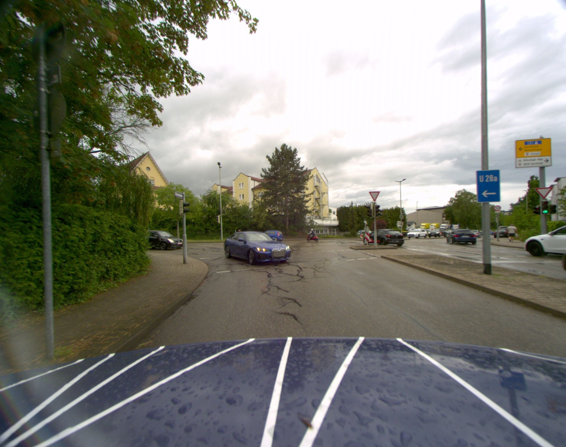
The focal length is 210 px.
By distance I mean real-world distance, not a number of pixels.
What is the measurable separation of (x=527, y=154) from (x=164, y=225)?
4335 cm

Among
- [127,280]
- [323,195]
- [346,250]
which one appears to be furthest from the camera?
[323,195]

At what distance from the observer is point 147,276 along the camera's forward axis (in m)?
7.29

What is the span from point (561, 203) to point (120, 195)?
82.7ft

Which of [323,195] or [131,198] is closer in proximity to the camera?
[131,198]

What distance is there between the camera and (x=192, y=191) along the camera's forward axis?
25142mm

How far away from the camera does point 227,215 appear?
34085mm

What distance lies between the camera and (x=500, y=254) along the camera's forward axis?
11158 mm

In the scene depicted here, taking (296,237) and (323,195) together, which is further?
(323,195)

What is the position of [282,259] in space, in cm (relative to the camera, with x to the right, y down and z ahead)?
(-2, 157, 918)

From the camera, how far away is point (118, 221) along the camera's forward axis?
6294mm

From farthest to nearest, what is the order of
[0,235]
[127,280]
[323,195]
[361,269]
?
[323,195] > [361,269] > [127,280] > [0,235]

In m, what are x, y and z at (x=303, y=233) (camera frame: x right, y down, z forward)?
(3.80, 1.83, 38.49)

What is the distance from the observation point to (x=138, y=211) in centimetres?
677

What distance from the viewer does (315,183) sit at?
178 feet

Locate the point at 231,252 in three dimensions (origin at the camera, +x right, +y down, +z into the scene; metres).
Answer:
(-2.67, 1.50, 11.17)

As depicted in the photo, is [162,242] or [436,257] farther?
[162,242]

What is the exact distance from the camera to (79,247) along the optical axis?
439 cm

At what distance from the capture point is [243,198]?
60717 millimetres

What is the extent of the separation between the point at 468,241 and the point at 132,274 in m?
23.6

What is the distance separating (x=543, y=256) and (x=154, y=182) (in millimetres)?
57734

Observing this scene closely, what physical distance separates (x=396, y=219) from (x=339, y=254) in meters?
48.5

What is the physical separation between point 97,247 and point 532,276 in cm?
1211
